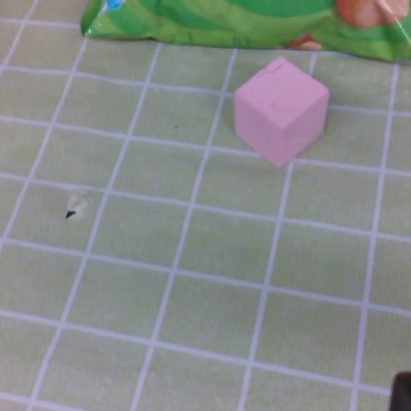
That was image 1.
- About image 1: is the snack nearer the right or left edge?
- right
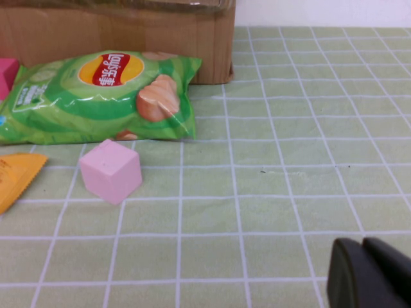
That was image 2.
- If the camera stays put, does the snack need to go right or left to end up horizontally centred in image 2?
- right
